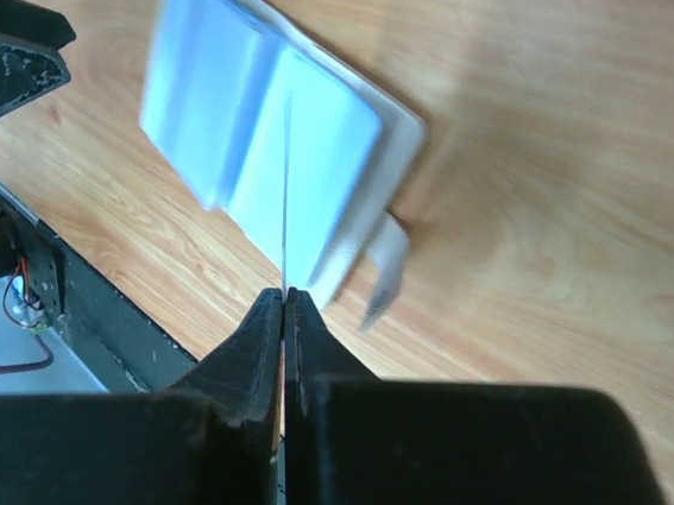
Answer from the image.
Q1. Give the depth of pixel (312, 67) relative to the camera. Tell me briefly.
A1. Looking through the camera, pixel (312, 67) is about 198 mm away.

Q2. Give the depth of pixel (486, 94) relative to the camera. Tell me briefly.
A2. Looking through the camera, pixel (486, 94) is about 171 mm away.

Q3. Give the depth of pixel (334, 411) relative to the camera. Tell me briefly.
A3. Looking through the camera, pixel (334, 411) is about 34 mm away.

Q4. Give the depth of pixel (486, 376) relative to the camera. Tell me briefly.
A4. Looking through the camera, pixel (486, 376) is about 205 mm away.

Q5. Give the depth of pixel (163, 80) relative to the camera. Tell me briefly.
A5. Looking through the camera, pixel (163, 80) is about 255 mm away.

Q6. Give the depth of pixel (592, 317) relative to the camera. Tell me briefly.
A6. Looking through the camera, pixel (592, 317) is about 173 mm away.

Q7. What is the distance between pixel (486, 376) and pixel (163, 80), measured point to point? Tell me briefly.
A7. A string stretched from pixel (486, 376) to pixel (163, 80) would measure 208 mm.

